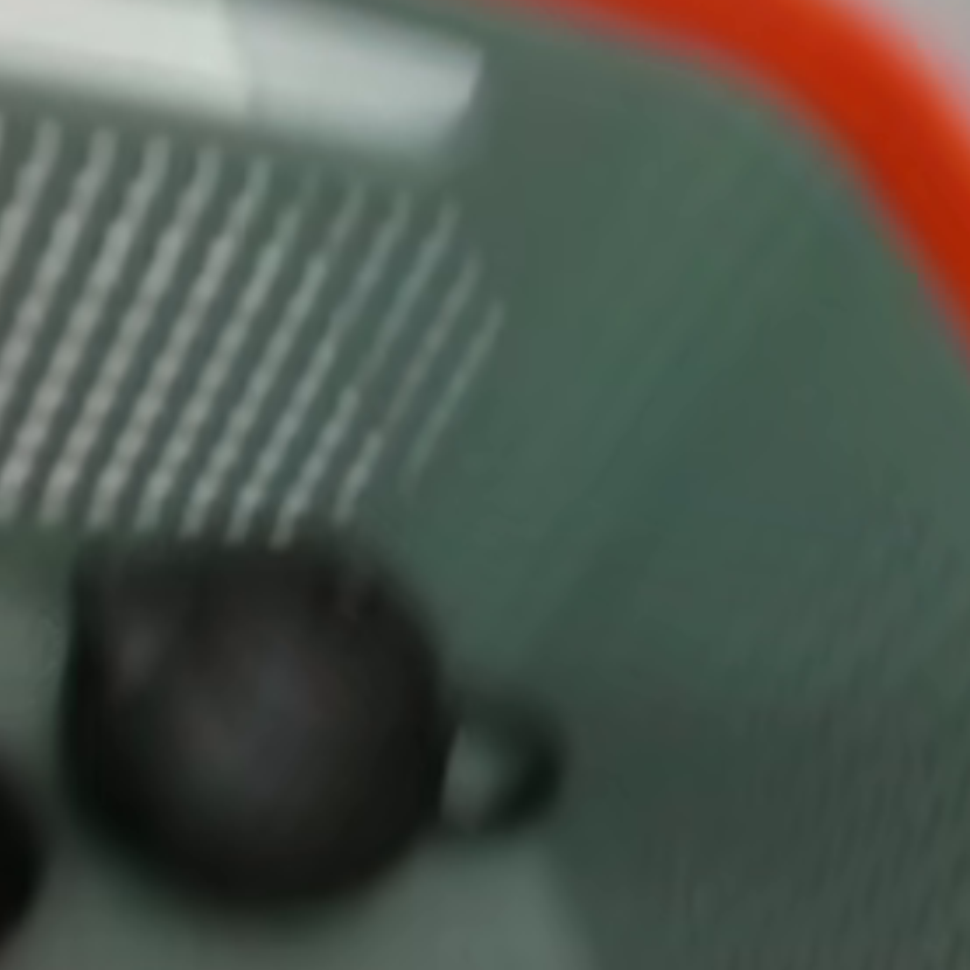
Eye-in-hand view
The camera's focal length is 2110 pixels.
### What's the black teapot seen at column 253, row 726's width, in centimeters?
7.0 centimeters

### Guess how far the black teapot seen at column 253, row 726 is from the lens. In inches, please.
16.2 inches

